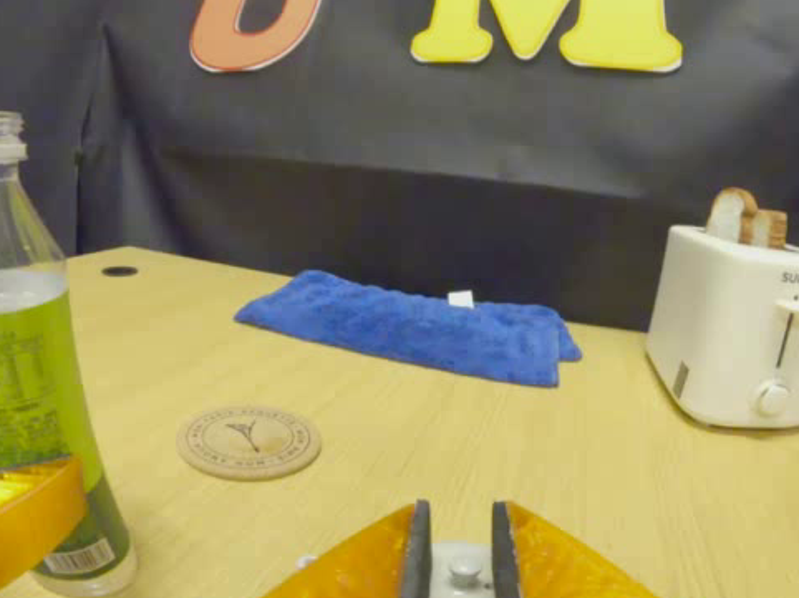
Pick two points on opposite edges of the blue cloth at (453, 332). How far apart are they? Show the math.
Real span ≈ 36.6 cm
Edges: (255, 301), (581, 352)
Span in pixels = √((581 - 255)² + (352 - 301)²) = 330 px
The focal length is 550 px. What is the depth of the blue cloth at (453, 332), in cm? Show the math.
Depth = focal length · real span / span in pixels = 550 · 36.6 / 330 = 61.0 cm
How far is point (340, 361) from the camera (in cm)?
48.6
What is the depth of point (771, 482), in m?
0.320
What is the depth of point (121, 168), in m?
1.002
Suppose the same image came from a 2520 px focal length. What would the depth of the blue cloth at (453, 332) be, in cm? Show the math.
Depth = focal length · real span / span in pixels = 2520 · 36.6 / 330 = 279.5 cm
